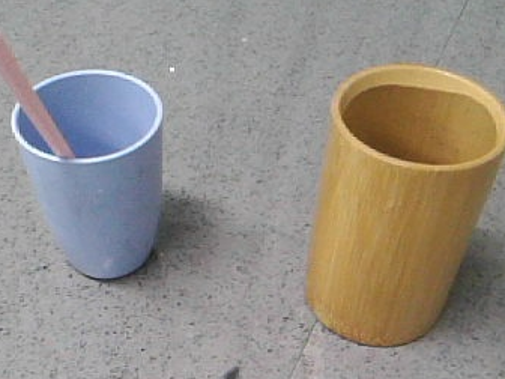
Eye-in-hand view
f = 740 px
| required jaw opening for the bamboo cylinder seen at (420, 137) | 7.8 cm |
